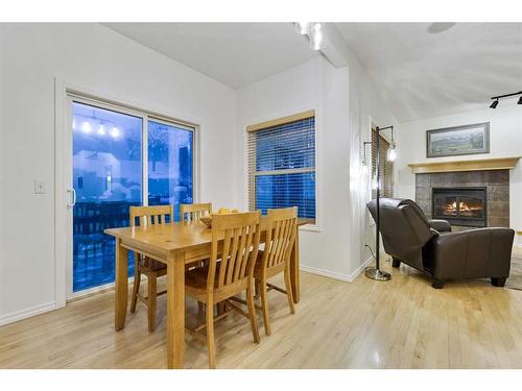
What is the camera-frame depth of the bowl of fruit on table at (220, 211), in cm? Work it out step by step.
Edge pixels: (206, 226), (236, 209)
Actual size parallel to the image plane ≈ 27.7 cm
Apparent size = √((236 - 206)² + (226 - 209)²) = 34 px
Focal length ≈ 240 px
Depth = focal length · actual size / apparent size = 240 · 27.7 / 34 = 195.5 cm
